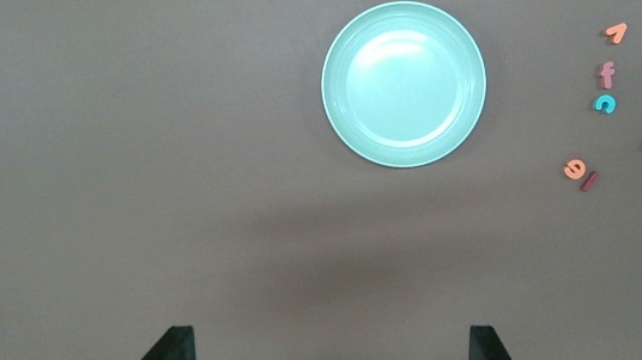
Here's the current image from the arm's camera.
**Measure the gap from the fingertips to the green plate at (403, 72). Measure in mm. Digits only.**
444

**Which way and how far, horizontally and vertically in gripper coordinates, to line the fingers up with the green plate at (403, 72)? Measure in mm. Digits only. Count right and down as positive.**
[59, -135]

